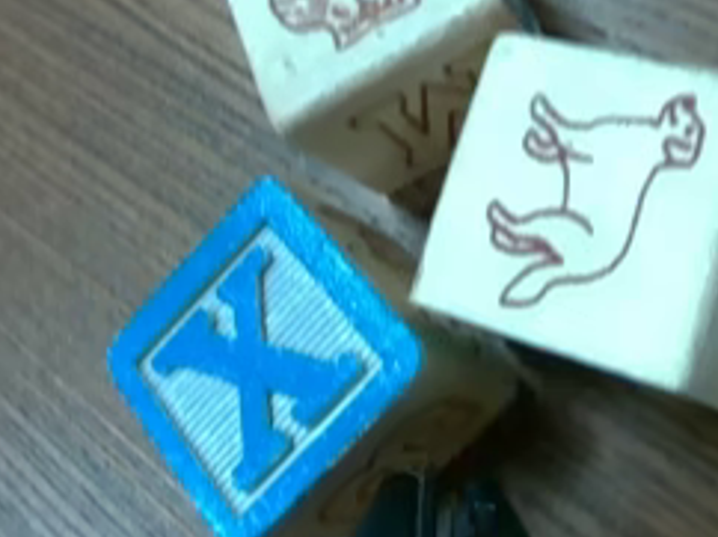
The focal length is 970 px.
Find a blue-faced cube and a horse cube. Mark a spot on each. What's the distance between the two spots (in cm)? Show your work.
Blue-faced cube: at (304, 396), depth ~ 9.8 cm
Horse cube: at (600, 244), depth ~ 9.2 cm
Offset across the image ~ 3.3 cm
Depth offset = 9.8 - 9.2 = 0.6 cm
Distance = sqrt(offset across the image**2 + depth offset**2) = sqrt(3.3**2 + 0.6**2) = 3.4 cm
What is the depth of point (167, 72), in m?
0.16
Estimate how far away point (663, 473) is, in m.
0.11
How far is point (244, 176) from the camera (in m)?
0.15
